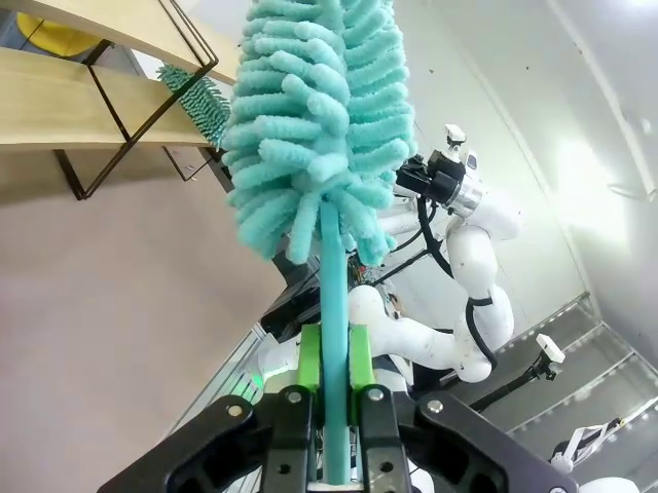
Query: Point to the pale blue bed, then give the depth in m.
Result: The camera can't see the pale blue bed from here.
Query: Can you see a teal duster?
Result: Yes.
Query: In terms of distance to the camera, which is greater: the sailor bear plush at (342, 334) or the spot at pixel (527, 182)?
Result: The camera can't see the sailor bear plush from here.
